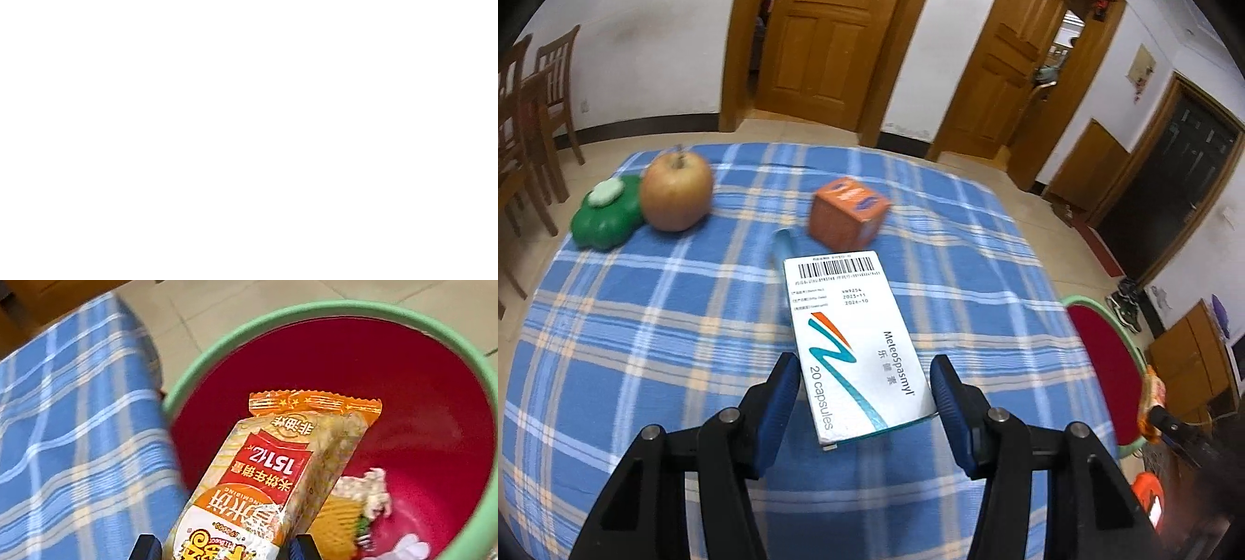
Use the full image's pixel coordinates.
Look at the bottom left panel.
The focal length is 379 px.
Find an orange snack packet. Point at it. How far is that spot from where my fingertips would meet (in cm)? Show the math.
Where the fingertips would meet: pixel (231, 551), depth ≈ 12.9 cm
Orange snack packet: pixel (261, 513), depth ≈ 11.5 cm
Ahead = object depth − fingertip depth = 11.5 − 12.9 = -1.4 cm
Right of the fingertips ≈ 0.9 cm
Down from the fingertips ≈ -1.6 cm
Total distance = √(ahead² + right² + down²) = √((-1.4)² + 0.9² + (-1.6)²) = 2.3 cm
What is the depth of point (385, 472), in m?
0.395
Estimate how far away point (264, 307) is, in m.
1.252
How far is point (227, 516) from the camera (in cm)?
11.7
